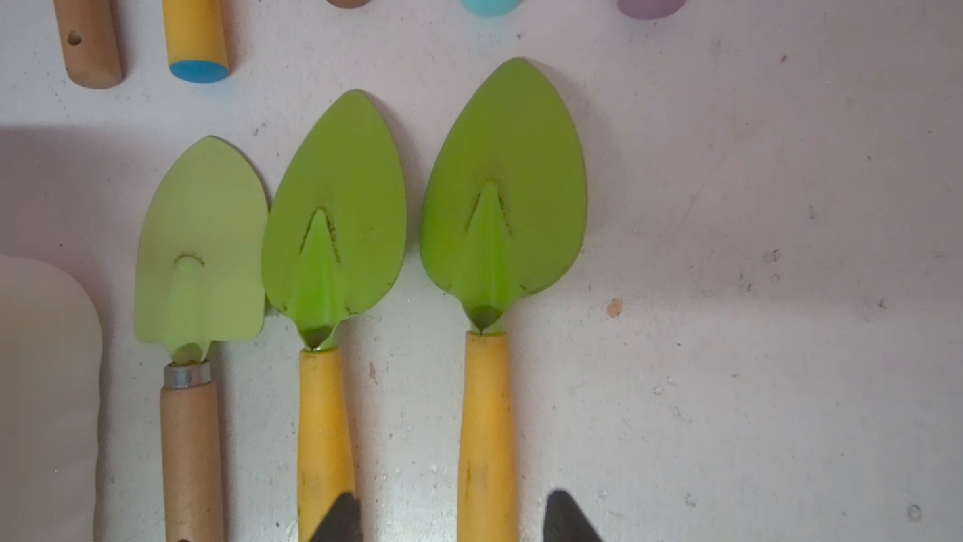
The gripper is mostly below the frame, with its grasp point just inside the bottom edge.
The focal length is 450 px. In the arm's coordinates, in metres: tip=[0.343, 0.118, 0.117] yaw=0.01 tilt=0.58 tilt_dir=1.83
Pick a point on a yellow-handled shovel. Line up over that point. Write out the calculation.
Yellow-handled shovel: pixel (486, 451)
Going straight down, the gripper lands at: (485, 423)
Error right in the image ≈ 0.001 m
Error up in the image ≈ -0.010 m
Image right, in the arm's axes = (cos(yaw), sin(yaw)) = (cos(0.01), sin(0.01)) = (1.000, 0.010)
Image up, in the arm's axes = (-sin(yaw), cos(yaw)) = (-0.010, 1.000)
Move = error right × image right + error up × image up = 0.001 × (1.000, 0.010) + (-0.010) × (-0.010, 1.000) = (0.001, -0.010) m
Target = tip + move = (0.343, 0.118) + (0.001, -0.010) = (0.344, 0.108) m
Length of the move = √(0.001² + (-0.010)²) = 0.010 m
Already lined up (within 0.02 m)? 0.010 < 0.02, so yes
